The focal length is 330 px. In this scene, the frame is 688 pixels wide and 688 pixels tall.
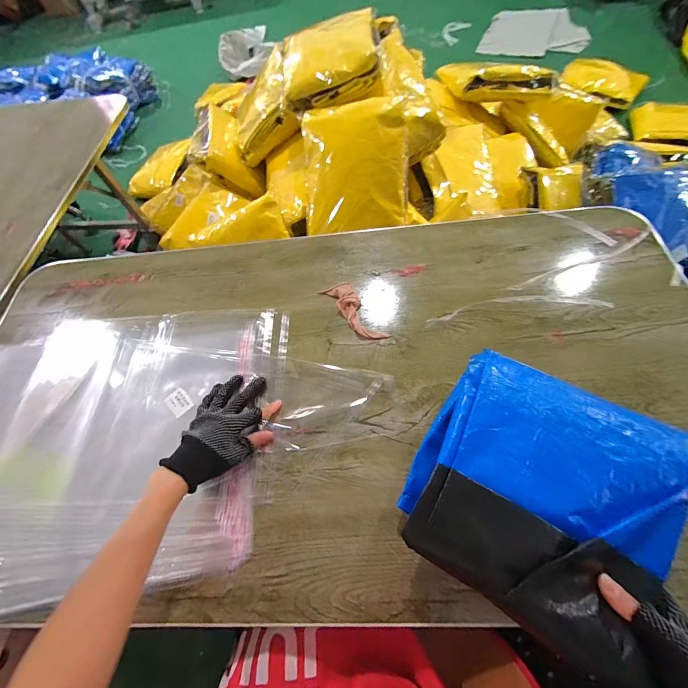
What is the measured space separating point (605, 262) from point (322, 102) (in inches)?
27.58

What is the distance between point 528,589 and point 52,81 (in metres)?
2.992

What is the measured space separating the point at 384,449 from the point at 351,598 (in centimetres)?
17.0

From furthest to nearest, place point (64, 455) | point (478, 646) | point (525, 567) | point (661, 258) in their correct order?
point (661, 258) > point (64, 455) > point (478, 646) > point (525, 567)

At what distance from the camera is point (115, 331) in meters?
0.586

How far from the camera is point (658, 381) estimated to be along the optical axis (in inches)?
17.91

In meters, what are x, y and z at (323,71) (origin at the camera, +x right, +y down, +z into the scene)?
(-0.045, -0.615, 0.749)

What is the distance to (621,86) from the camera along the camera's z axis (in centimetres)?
147.8

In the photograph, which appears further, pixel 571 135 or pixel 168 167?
pixel 168 167

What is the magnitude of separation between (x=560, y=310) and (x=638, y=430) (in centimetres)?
22.1

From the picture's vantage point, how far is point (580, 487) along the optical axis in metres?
0.328

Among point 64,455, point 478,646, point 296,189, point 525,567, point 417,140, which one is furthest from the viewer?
point 296,189

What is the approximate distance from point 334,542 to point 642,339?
518 millimetres

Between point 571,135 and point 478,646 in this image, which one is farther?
point 571,135

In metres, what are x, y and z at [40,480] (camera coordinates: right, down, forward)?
(-0.428, 0.193, 0.467)

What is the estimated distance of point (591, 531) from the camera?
12.18 inches

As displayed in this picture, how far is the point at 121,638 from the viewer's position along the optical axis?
32.5 centimetres

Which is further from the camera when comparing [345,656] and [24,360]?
[24,360]

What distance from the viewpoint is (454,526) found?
32.0 cm

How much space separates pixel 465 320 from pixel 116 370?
0.570m

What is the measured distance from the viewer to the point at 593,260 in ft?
1.826

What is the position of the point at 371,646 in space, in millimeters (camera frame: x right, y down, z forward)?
(34, 371, 406)

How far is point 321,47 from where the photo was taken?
2.629 ft
